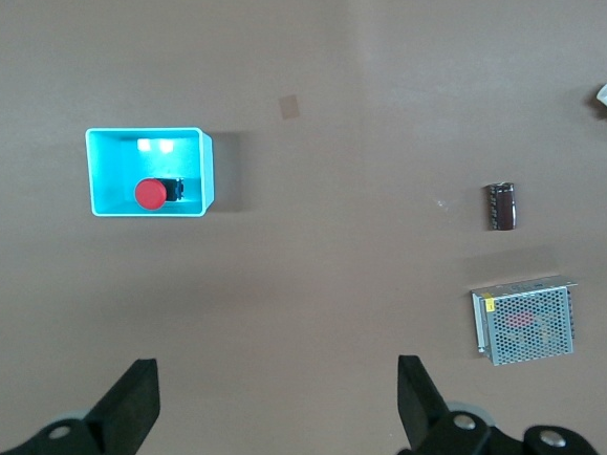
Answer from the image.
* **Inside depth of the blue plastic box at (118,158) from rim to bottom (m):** 0.066
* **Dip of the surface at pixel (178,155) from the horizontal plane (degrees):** 0
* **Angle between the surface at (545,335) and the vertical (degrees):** 88
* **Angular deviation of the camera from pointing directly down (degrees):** 11
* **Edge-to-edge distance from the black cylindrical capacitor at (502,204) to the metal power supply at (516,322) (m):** 0.078
